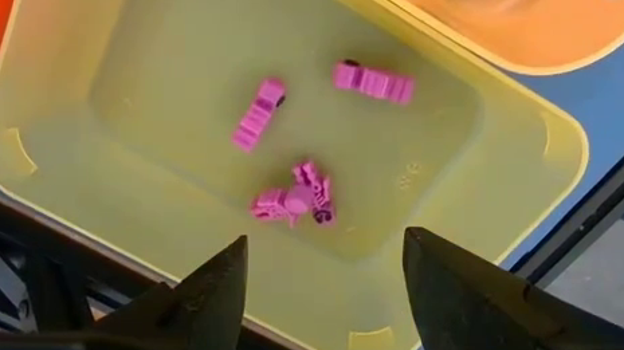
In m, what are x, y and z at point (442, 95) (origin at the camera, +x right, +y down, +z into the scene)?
(0.059, -0.036, 0.203)

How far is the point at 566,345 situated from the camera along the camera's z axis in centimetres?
5.8

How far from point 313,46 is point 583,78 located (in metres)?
0.121

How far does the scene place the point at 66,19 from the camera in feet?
0.513

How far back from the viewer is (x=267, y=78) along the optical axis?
0.201 meters

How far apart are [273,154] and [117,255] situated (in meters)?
0.116

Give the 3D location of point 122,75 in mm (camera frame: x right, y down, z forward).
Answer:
(-91, -48, 201)

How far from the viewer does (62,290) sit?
216mm

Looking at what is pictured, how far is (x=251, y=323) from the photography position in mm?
259

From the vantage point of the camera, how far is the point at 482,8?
185 millimetres

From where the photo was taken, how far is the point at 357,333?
0.201m

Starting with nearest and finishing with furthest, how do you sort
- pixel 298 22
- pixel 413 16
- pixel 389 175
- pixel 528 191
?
pixel 413 16 < pixel 528 191 < pixel 298 22 < pixel 389 175

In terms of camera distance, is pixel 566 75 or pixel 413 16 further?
pixel 566 75

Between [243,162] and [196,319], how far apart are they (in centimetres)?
16.0

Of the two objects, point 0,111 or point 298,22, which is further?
point 298,22

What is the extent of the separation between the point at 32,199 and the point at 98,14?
0.272 ft

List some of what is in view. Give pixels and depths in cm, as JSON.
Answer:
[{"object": "darker yellow tray", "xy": [568, 20], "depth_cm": 15.8}, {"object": "pale yellow tray", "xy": [473, 141], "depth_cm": 20.9}]

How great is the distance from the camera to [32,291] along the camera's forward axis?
20.6 cm
